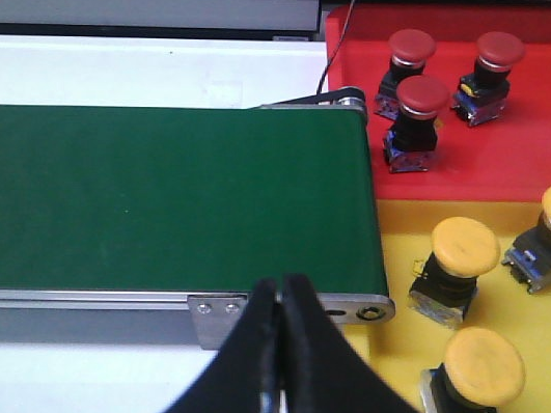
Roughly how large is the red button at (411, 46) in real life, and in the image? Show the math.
Real span: about 3.5 cm
Edge pixels: (390, 46), (435, 46)
Span in the image = 435 - 390 = 45 px
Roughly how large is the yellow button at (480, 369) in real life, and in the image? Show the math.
Real span: about 3.6 cm
Edge pixels: (458, 392), (508, 342)
Span in the image = sqrt((508 - 458)^2 + (392 - 342)^2) = 71 px
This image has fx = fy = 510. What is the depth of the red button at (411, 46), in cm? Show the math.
Depth = focal length * real span / span in the image = 510 * 3.5 / 45 = 39.7 cm
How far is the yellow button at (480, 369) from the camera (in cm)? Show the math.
Depth = focal length * real span / span in the image = 510 * 3.6 / 71 = 25.9 cm
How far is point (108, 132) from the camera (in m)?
0.359
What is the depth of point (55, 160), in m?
0.342
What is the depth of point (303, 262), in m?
0.293
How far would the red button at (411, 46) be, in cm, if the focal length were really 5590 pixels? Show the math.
Depth = focal length * real span / span in the image = 5590 * 3.5 / 45 = 434.8 cm
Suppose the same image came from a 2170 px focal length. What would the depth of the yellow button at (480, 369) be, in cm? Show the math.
Depth = focal length * real span / span in the image = 2170 * 3.6 / 71 = 110.0 cm
